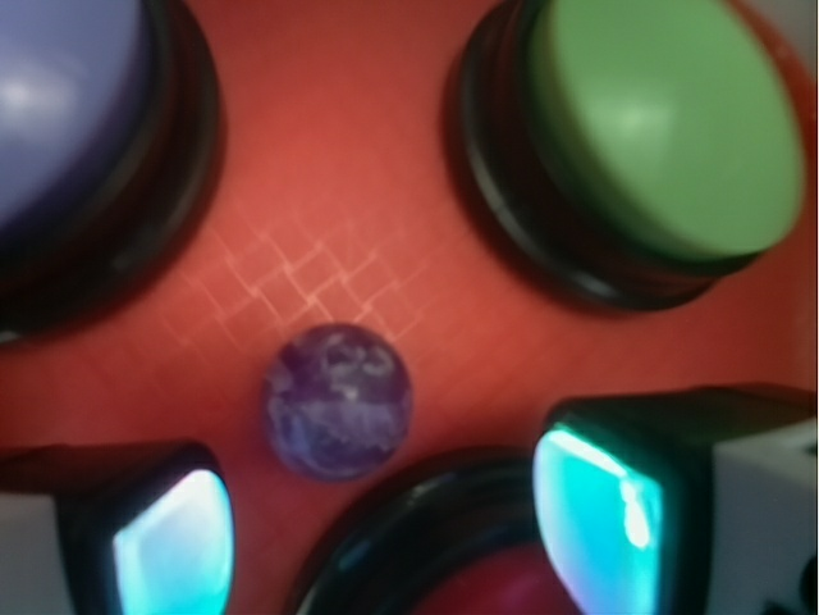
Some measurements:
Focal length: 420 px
Tell me the distance from the viewpoint to the small mottled purple marble-like ball at (339, 401). Answer in centimeters.
Approximately 6.2 centimeters.

Nearer to camera: the red-domed button at (422, 552), or the bare red plastic tray at (347, 192)?
The red-domed button.

For my lab report, what is the width of the small mottled purple marble-like ball at (339, 401), in centimeters?
Approximately 2.3 centimeters.

dist the red-domed button at (422, 552) to the bare red plastic tray at (347, 192), in centimeters?
Approximately 6.9 centimeters.

Measure the straight-line distance from the green-domed button at (666, 122) to the small mottled purple marble-like ball at (339, 401). Answer in centimeters.
Approximately 7.5 centimeters.

what depth is the green-domed button at (666, 122) at
Answer in centimeters.
Approximately 7.3 centimeters.

